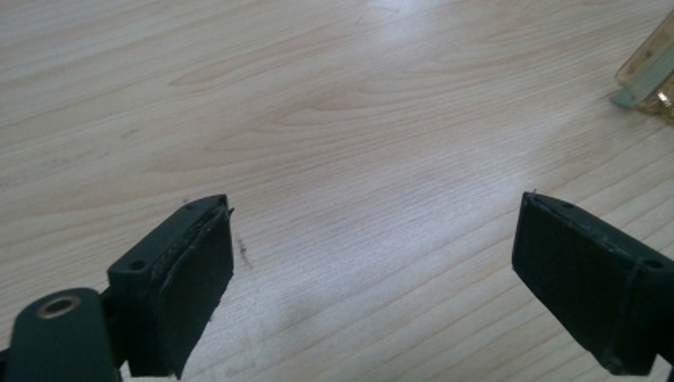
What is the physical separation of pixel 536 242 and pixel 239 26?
221mm

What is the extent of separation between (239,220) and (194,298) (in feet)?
0.33

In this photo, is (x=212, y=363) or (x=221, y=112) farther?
(x=221, y=112)

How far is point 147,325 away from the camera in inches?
2.44

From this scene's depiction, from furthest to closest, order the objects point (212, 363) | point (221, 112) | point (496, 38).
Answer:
point (496, 38)
point (221, 112)
point (212, 363)

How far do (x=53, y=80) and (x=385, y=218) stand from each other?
22.1 cm

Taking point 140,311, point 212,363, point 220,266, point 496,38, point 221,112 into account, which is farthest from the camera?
point 496,38

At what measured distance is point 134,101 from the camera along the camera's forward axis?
20.4 cm

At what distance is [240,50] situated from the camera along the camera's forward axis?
0.22m

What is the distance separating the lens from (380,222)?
16.9 centimetres

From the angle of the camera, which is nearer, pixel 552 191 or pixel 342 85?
pixel 552 191

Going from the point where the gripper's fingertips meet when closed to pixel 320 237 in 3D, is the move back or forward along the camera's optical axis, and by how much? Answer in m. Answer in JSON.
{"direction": "forward", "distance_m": 0.054}

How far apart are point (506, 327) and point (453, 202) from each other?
6.0 cm

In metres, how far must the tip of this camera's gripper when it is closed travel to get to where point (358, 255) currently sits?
0.06

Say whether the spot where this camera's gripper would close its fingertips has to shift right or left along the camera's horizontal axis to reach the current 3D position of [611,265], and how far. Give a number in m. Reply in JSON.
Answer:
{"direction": "right", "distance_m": 0.043}

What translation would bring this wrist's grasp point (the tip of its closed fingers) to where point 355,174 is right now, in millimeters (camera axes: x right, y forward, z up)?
(0, 68, 15)

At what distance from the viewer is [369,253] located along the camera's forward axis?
0.16 meters

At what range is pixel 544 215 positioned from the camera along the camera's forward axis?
0.271 feet

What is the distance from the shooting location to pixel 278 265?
0.529 ft

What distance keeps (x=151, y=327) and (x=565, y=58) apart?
25.4 cm

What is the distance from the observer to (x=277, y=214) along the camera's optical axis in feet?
0.56

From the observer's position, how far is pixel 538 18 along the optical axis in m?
0.23

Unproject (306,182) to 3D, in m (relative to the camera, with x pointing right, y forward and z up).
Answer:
(-0.015, 0.179, 0.004)

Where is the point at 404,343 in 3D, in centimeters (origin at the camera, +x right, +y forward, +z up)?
(2.9, 14.6, -6.5)

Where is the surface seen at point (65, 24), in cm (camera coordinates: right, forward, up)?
(-18.5, 23.4, 11.4)

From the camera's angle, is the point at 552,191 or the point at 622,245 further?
the point at 552,191

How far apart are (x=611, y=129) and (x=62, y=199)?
11.73 inches
